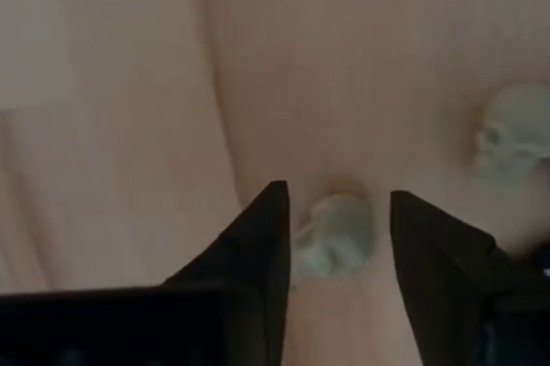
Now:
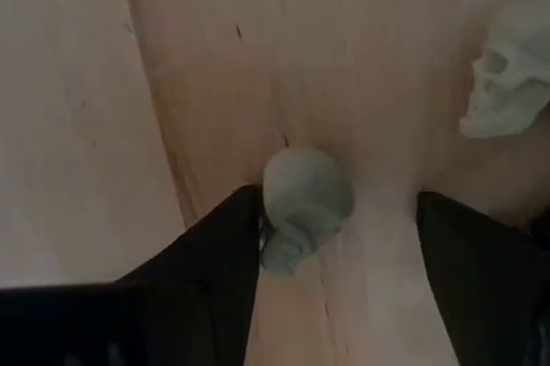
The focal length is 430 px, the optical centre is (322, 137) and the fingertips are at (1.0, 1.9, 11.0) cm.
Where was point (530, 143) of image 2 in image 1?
[526, 191]
